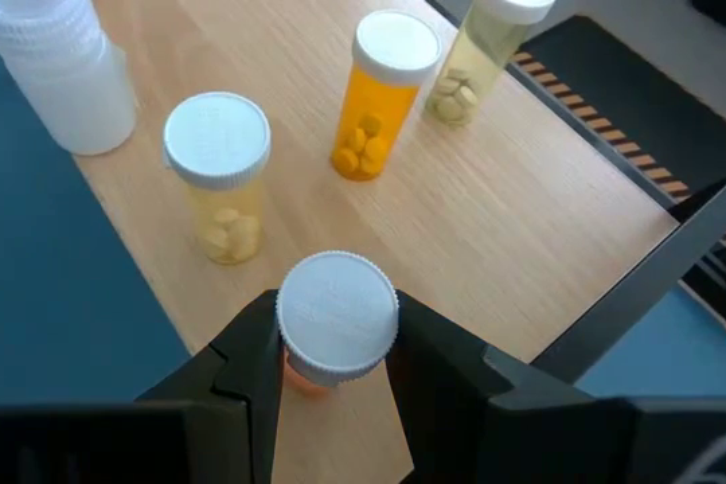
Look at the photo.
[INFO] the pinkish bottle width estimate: 2.5 centimetres
